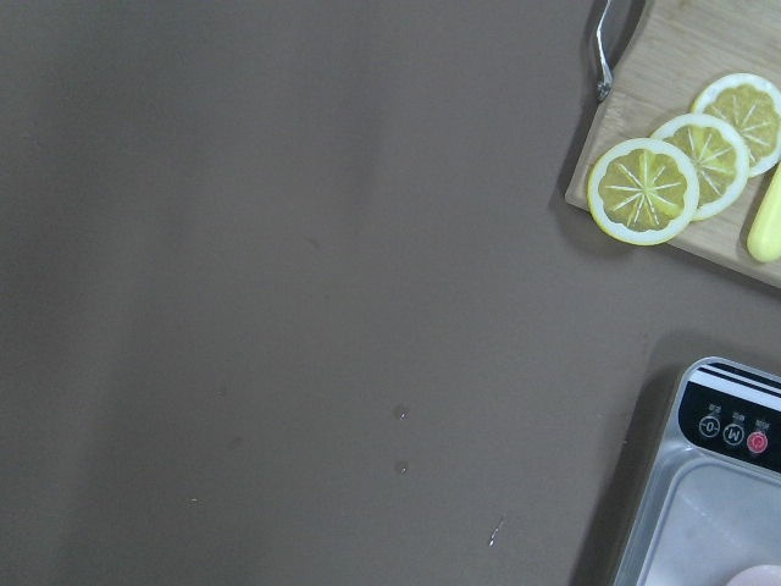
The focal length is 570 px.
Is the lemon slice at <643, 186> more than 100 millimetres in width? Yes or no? No.
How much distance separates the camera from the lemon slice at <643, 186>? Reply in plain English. 311 millimetres from the camera.
